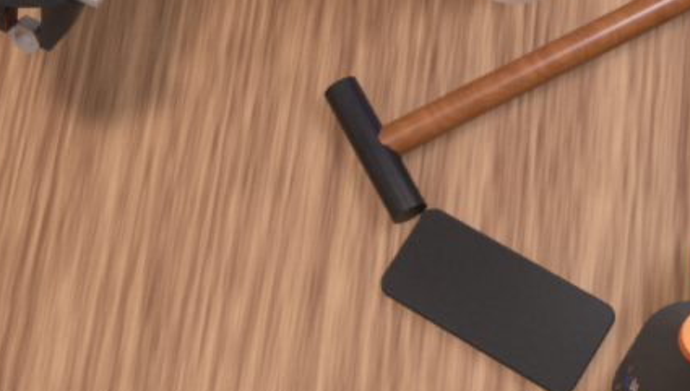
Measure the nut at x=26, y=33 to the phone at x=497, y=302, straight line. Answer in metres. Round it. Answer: around 0.37m
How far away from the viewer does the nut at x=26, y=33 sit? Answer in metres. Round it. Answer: around 0.78m
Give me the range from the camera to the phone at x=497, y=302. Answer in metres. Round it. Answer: around 0.92m
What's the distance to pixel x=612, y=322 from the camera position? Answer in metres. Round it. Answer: around 0.91m
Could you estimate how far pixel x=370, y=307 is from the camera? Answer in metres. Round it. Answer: around 0.93m
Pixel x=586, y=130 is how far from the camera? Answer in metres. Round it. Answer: around 0.96m
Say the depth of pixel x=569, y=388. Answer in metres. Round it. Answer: around 0.90m
